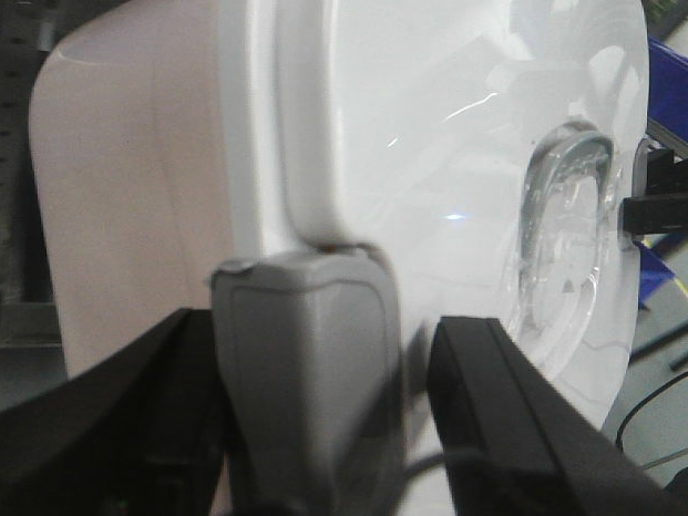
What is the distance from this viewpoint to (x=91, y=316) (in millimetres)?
169

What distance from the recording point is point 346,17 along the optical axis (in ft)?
0.32

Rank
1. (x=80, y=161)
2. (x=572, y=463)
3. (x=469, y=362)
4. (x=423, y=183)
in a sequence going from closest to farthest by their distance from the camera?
1. (x=572, y=463)
2. (x=469, y=362)
3. (x=423, y=183)
4. (x=80, y=161)

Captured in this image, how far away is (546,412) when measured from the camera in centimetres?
8.1

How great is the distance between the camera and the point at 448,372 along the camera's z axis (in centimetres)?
9.8

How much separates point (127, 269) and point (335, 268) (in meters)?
0.08

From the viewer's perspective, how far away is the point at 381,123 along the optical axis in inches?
4.20

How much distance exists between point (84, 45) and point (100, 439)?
0.440 ft

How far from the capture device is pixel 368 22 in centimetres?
10.0

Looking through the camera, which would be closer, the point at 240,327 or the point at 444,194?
the point at 240,327

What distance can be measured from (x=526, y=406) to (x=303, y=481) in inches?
1.50

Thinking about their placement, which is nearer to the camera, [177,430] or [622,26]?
[177,430]

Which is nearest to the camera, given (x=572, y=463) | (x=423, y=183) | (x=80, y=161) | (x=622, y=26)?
(x=572, y=463)

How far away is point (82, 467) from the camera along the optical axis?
0.07 metres

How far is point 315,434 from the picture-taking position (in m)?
0.09

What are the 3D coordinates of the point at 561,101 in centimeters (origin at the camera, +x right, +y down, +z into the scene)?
(6.7, -4.8, 17.0)

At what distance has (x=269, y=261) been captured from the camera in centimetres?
8.8

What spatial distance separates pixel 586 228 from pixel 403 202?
4.73 inches

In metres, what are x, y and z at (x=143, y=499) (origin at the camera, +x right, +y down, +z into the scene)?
(-0.028, 0.034, 0.079)

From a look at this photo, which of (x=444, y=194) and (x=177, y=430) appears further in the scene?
(x=444, y=194)

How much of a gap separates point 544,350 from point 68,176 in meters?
0.17

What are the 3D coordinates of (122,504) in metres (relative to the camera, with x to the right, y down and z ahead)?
(-0.031, 0.034, 0.079)

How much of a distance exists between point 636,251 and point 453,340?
220 mm
